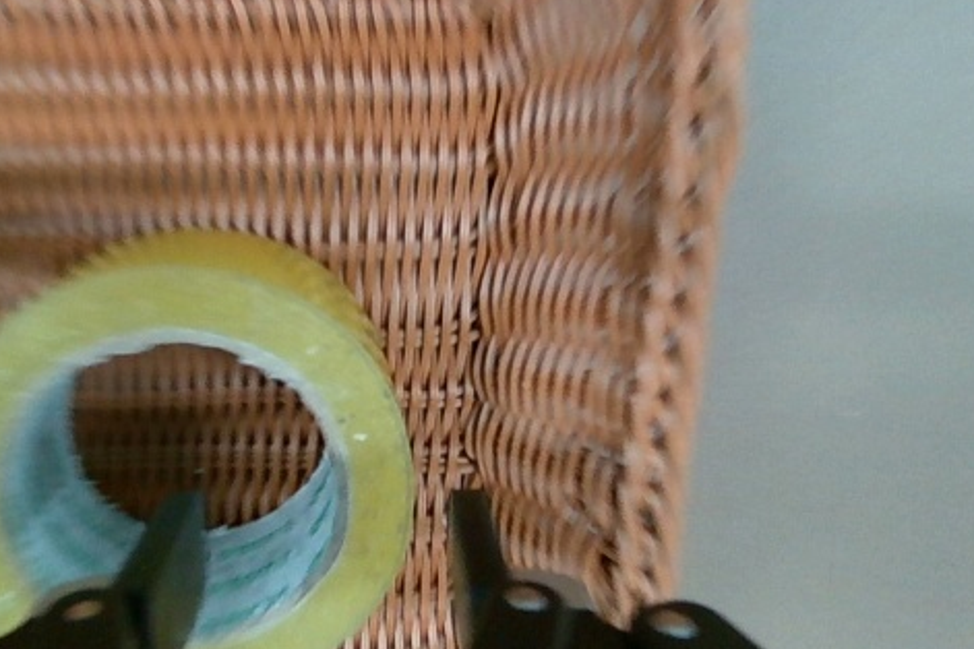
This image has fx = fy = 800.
### What's the horizontal offset of the tape at x=11, y=519 from the tool tip in this view? Tell me briefly.
Best guess: 7.4 centimetres to the left.

### depth from camera for the tape at x=11, y=519
Tell me briefly.
18.5 centimetres.

